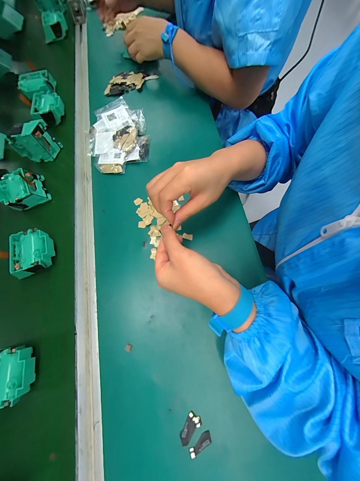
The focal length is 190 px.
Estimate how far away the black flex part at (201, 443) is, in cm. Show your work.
Opposite edges: (189, 454), (210, 434)
Actual size ≈ 4.0 cm
Size in pixels = √((210 − 189)² + (454 − 434)²) = 29 px
Distance = focal length × actual size / size in pixels = 190 × 4.0 / 29 = 26.2 cm
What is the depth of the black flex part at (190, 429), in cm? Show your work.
Opposite edges: (199, 416), (181, 443)
Actual size ≈ 4.6 cm
Size in pixels = √((199 − 181)² + (443 − 416)²) = 32 px
Distance = focal length × actual size / size in pixels = 190 × 4.6 / 32 = 27.3 cm
